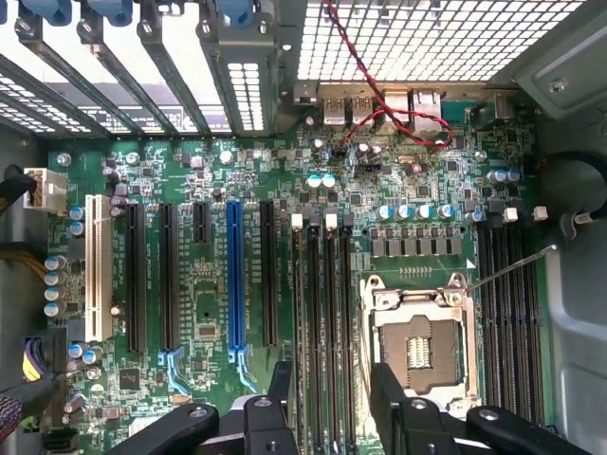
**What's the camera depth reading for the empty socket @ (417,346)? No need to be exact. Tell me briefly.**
That's 0.24 m.

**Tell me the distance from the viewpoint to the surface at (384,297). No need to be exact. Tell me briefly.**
Approximately 0.24 m.

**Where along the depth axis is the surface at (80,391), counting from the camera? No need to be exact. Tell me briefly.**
0.23 m, roughly.

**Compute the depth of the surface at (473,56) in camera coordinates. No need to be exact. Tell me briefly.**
About 0.19 m from the camera.

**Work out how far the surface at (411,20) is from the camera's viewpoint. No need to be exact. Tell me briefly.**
Around 0.16 m.

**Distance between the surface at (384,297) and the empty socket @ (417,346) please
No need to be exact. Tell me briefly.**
About 0.04 m, straight-line.

